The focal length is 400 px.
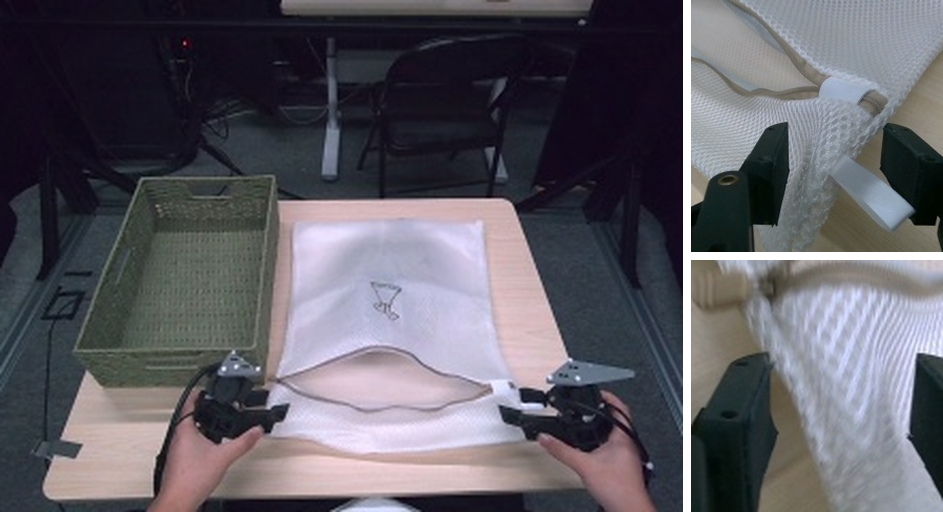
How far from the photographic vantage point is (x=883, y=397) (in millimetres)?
134

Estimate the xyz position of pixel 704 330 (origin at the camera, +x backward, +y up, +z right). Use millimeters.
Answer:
(-152, 21, -43)

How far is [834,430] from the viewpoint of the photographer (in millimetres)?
122

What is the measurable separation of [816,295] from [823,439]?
1.82 inches

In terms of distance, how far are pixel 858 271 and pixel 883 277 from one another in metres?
0.014

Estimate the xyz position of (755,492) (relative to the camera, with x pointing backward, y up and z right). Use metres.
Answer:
(-0.084, -0.023, -0.013)

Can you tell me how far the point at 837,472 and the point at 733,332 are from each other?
70 mm

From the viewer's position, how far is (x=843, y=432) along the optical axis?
0.402ft

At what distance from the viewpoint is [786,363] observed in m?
0.124

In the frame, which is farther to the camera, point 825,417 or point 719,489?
point 825,417

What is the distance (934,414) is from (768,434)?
4.0 centimetres

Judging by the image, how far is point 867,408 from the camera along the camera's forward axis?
12.6 centimetres

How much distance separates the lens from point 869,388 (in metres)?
0.127

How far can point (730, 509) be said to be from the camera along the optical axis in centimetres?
8.1

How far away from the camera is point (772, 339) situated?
0.126 metres

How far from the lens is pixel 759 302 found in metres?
0.130

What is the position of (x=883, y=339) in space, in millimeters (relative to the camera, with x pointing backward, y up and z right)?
(-143, 17, 24)

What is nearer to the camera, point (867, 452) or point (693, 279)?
point (867, 452)

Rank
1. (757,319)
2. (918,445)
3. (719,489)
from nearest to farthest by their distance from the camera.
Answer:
(719,489) < (918,445) < (757,319)

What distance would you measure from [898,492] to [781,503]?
1.60 inches

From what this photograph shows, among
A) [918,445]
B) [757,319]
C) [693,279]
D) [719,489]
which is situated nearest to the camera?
[719,489]

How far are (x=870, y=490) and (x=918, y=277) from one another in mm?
91

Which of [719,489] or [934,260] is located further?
[934,260]
